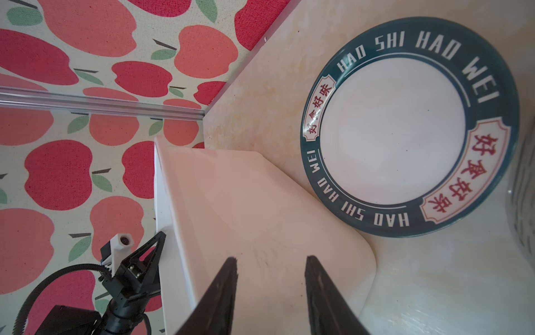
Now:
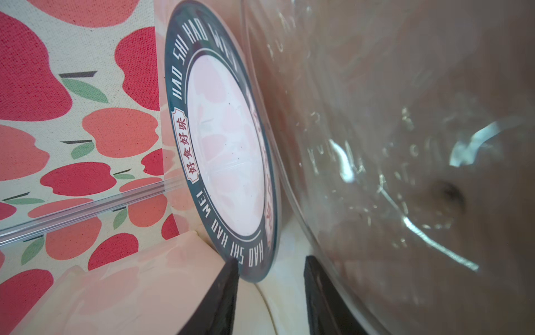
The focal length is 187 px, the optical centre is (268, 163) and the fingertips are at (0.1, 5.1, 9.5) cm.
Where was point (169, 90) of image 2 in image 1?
[336, 59]
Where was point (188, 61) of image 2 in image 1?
[387, 52]
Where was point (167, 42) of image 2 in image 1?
[378, 27]
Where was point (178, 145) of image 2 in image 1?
[308, 104]
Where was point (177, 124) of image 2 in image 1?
[320, 88]
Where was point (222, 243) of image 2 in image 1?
[329, 198]
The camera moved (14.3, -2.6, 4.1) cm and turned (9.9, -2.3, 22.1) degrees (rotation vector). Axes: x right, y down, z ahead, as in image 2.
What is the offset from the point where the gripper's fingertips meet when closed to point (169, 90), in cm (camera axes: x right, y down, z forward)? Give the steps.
In image 1: (336, 59)
Lens distortion: small
With the camera's turn undone = (336, 59) rotated by (-9.9, 2.3, -22.1) degrees = (303, 79)
Disparity in x = 303 - 169 = 134 px
Pixels from centre = 303 - 268 = 35 px
Depth = (focal length * move right - pixels from centre * move ahead) / disparity = (187 * 14.3 - 35 * 4.1) / 134 = (2674.1 - 143.5) / 134 = 2530.6 / 134 = 18.9 cm
Right of the camera ≈ -9.9 cm
Down from the camera ≈ -6.8 cm
Offset = (right, down, depth) - fingertips = (-9.9, -6.8, 18.9) - (0.1, 5.1, 9.5) = (-10.0, -11.9, 9.4) cm
Between the fingers? no
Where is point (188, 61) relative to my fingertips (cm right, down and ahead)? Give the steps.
In image 1: (387, 52)
Lens distortion: small
With the camera's turn undone = (387, 52) rotated by (-9.9, 2.3, -22.1) degrees = (344, 56)
Disparity in x = 344 - 188 = 156 px
Pixels from centre = 344 - 268 = 76 px
Depth = (focal length * move right - pixels from centre * move ahead) / disparity = (187 * 14.3 - 76 * 4.1) / 156 = (2674.1 - 311.6) / 156 = 2362.5 / 156 = 15.1 cm
Right of the camera ≈ -6.4 cm
Down from the camera ≈ -7.6 cm
Offset = (right, down, depth) - fingertips = (-6.4, -7.6, 15.1) - (0.1, 5.1, 9.5) = (-6.5, -12.7, 5.6) cm
Between the fingers? no
